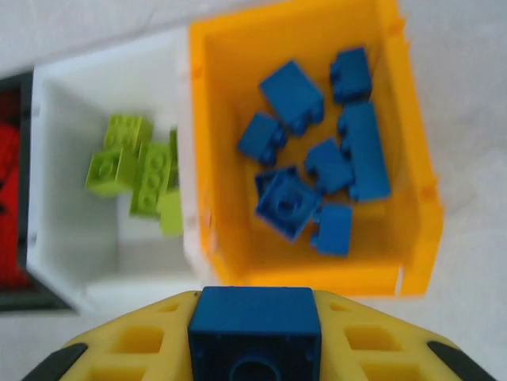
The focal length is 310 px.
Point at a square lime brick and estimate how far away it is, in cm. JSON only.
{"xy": [112, 172], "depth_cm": 24.1}
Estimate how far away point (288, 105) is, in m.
0.215
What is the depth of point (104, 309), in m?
0.228
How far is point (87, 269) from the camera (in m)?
0.234
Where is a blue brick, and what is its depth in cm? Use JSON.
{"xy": [264, 136], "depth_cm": 21.7}
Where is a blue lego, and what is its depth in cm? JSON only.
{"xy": [252, 333], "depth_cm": 6.5}
